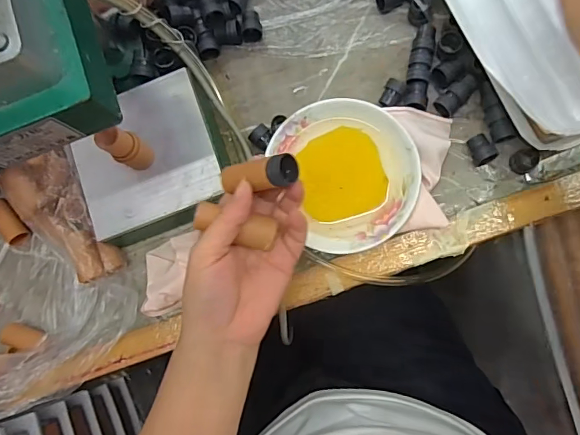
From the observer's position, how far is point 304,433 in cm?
39.5

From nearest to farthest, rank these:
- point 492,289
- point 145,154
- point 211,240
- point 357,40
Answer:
1. point 211,240
2. point 145,154
3. point 357,40
4. point 492,289

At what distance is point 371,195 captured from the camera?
39.2cm

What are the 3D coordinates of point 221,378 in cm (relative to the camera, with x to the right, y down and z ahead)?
(-4.7, 11.0, 30.9)

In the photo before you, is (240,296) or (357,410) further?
(357,410)

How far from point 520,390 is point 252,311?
0.55 m

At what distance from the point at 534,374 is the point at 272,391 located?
0.42 meters

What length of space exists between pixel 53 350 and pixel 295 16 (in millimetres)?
388

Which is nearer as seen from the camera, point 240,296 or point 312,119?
point 240,296

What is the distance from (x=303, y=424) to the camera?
40.4 centimetres

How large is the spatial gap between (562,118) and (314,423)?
1.060ft

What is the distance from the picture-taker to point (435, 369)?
0.44 metres

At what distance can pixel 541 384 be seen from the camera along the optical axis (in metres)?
0.65

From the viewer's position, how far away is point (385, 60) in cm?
42.7

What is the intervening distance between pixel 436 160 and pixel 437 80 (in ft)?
0.26

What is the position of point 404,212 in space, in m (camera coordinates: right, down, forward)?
(0.097, -0.004, 0.380)

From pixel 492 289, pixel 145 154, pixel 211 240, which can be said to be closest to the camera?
pixel 211 240

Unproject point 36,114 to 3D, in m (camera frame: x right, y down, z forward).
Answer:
(-0.119, -0.048, 0.212)

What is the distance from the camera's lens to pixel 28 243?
44.7cm

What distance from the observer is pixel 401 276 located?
0.39 meters

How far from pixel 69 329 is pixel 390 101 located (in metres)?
0.36

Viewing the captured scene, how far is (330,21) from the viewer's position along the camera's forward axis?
441mm

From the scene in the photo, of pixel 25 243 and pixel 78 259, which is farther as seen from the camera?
pixel 25 243
